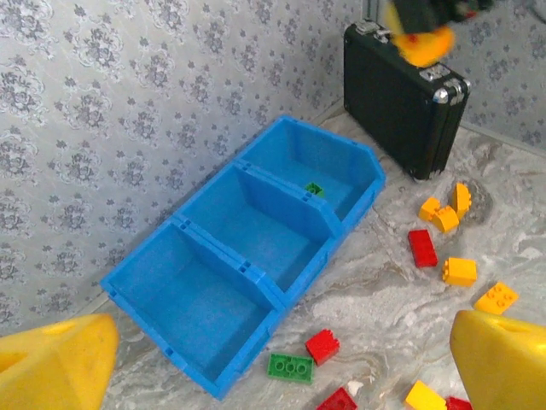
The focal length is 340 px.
> Which is closest to the camera between the spot at 102,61 and the spot at 187,50? Tell me briefly.
The spot at 102,61 is closer to the camera.
> distance camera the spot at 117,385
Tell me briefly.
The depth is 51.8 centimetres.
> Which of these is closer to the viewer: the spot at 293,154 or the spot at 102,198? Tell me briefly.
The nearer one is the spot at 102,198.
> What depth does the camera see the spot at 83,157 at? Tell me briefly.
The spot at 83,157 sits about 49.7 centimetres away.
> I want to know how far the spot at 145,130 is from the camera. Tell me briefly.
54.7 centimetres from the camera.
> Estimate the real-world distance between the spot at 293,154 and the spot at 145,130. Tell me briefly.
31.9 centimetres
